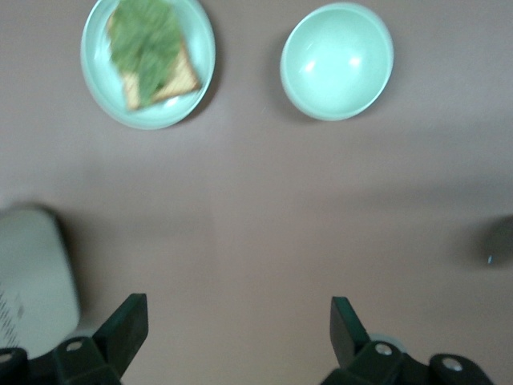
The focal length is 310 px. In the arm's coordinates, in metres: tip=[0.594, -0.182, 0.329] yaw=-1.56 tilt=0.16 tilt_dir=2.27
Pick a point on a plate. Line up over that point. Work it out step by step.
Plate: pixel (102, 78)
Going straight down, the gripper lands at: (277, 196)
Error right in the picture: about -0.261 m
Error up in the picture: about 0.185 m
Picture right, in the arm's axes = (cos(yaw), sin(yaw)) = (cos(-1.56), sin(-1.56)) = (0.011, -1.000)
Picture up, in the arm's axes = (-sin(yaw), cos(yaw)) = (1.000, 0.011)
Move = error right * picture right + error up * picture up = -0.261 * (0.011, -1.000) + 0.185 * (1.000, 0.011) = (0.182, 0.263) m
New position = tip + move = (0.594, -0.182) + (0.182, 0.263) = (0.776, 0.081) m
Length of the move = sqrt(0.182^2 + 0.263^2) = 0.320 m
Lined up before the move (within 0.02 m)? 0.320 >= 0.02, so no
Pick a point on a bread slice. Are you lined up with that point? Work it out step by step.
Bread slice: pixel (184, 82)
Going straight down, the gripper lands at: (277, 196)
Error right in the picture: about -0.129 m
Error up in the picture: about 0.171 m
Picture right, in the arm's axes = (cos(yaw), sin(yaw)) = (cos(-1.56), sin(-1.56)) = (0.011, -1.000)
Picture up, in the arm's axes = (-sin(yaw), cos(yaw)) = (1.000, 0.011)
Move = error right * picture right + error up * picture up = -0.129 * (0.011, -1.000) + 0.171 * (1.000, 0.011) = (0.170, 0.131) m
New position = tip + move = (0.594, -0.182) + (0.170, 0.131) = (0.764, -0.051) m
Length of the move = sqrt(0.170^2 + 0.131^2) = 0.215 m
Lined up (within 0.02 m)? 0.215 >= 0.02, so no
